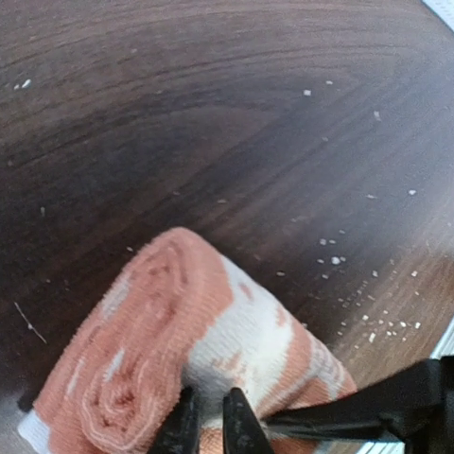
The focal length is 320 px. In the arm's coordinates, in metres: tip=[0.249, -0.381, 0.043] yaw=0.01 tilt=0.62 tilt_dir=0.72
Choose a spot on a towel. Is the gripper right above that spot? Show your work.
Towel: at (183, 319)
Spot straight below the gripper: (211, 401)
Offset right in the image ≈ -0.013 m
Offset up in the image ≈ 0.032 m
Image right, in the arm's axes = (cos(yaw), sin(yaw)) = (cos(0.01), sin(0.01)) = (1.000, 0.010)
Image up, in the arm's axes = (-sin(yaw), cos(yaw)) = (-0.010, 1.000)
Move = offset right × image right + offset up × image up = -0.013 × (1.000, 0.010) + 0.032 × (-0.010, 1.000) = (-0.013, 0.032) m
Goal = tip + move = (0.249, -0.381) + (-0.013, 0.032) = (0.236, -0.349) m
Length of the move = √((-0.013)² + 0.032²) = 0.035 m
Lined up (within 0.02 m)? 0.035 ≥ 0.02, so no
